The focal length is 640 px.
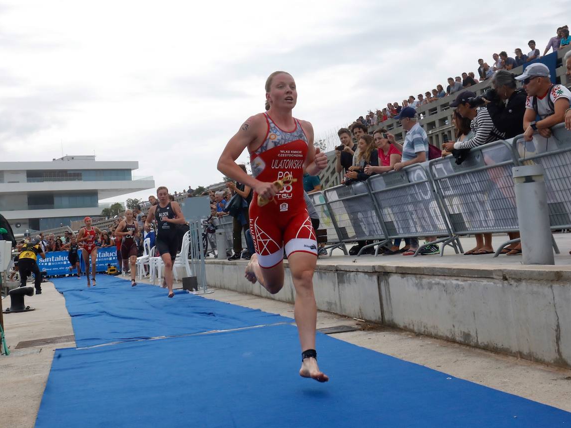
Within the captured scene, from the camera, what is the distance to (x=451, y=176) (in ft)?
22.3

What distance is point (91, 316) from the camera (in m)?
9.77

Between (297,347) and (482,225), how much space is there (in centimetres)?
242

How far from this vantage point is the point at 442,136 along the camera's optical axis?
16481 millimetres

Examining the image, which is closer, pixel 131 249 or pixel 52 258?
pixel 131 249

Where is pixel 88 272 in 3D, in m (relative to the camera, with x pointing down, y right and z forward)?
(1.77, -5.97, 19.31)

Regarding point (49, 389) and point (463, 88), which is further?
point (463, 88)

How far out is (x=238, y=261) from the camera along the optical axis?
39.6ft

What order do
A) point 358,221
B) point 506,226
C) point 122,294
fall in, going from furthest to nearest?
point 122,294 > point 358,221 > point 506,226

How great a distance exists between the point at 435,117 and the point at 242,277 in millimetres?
7921

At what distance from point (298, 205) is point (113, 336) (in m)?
3.62

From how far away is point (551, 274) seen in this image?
13.2ft

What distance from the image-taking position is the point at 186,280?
13252 mm

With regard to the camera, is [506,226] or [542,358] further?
[506,226]

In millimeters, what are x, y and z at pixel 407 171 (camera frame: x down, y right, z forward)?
(-507, 1461, 7664)

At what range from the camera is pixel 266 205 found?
180 inches

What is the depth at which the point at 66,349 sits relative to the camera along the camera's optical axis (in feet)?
21.4

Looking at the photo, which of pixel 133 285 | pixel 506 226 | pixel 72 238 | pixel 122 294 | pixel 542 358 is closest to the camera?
pixel 542 358

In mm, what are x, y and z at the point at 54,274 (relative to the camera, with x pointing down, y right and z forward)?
(2843, -10880, 30012)

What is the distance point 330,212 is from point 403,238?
1.94m

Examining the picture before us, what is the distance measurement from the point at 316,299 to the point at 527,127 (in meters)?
3.34

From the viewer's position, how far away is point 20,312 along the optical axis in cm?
1203

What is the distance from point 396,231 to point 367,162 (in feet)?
4.72
